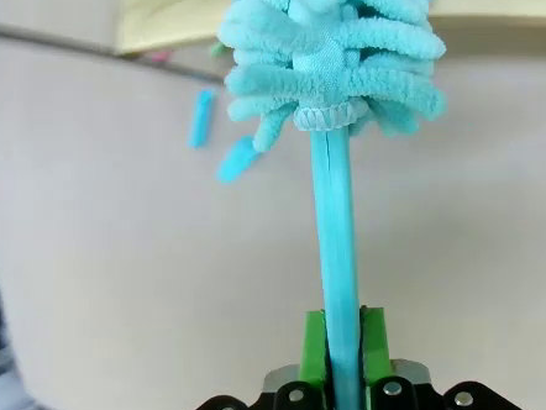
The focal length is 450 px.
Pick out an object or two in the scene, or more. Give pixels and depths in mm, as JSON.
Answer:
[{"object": "teal duster", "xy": [330, 15], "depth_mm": 118}]

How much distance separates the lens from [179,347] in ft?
1.40

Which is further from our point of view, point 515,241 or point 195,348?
point 195,348

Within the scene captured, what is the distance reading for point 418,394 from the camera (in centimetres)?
9.9

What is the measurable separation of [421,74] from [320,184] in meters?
0.05

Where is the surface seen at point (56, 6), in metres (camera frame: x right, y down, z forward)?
(-0.251, -0.223, 0.437)

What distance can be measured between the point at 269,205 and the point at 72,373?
14.12 inches

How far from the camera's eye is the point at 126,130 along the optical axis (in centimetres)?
41.5

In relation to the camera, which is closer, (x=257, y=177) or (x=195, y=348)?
(x=257, y=177)

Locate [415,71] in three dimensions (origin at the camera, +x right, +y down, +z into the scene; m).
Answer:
(0.042, -0.040, 0.124)

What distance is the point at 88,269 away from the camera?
460 millimetres

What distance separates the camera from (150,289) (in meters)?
0.43

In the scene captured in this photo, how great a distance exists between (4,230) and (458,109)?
21.33 inches

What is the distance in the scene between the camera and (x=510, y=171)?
0.966ft

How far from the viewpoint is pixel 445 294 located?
324 mm

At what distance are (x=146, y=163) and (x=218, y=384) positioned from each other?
224mm

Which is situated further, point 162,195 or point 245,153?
point 162,195

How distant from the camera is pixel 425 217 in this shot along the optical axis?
32.3 cm
